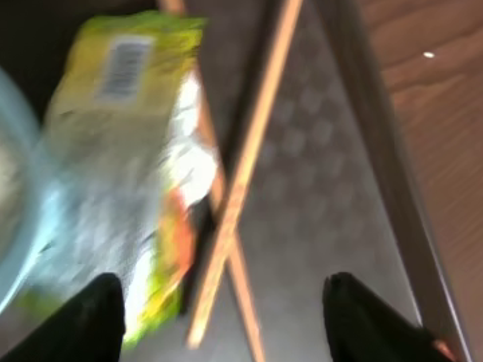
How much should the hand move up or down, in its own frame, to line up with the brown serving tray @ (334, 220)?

Down by 6.7 centimetres.

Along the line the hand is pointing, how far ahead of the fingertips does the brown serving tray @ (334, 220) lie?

11.8 centimetres.

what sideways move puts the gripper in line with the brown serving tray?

Right by 5.8 centimetres.

